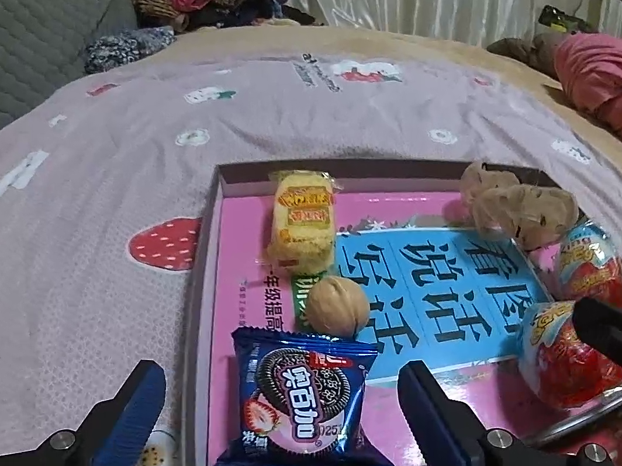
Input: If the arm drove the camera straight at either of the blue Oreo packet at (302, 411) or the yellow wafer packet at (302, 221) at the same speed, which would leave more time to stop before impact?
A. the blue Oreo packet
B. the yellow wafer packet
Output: B
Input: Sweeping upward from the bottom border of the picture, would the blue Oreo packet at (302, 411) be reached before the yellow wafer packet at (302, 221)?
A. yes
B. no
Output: A
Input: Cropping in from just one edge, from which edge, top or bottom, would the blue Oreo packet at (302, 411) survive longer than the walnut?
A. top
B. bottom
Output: A
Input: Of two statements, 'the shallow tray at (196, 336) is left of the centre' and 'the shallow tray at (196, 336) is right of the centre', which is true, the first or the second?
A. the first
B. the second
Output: A
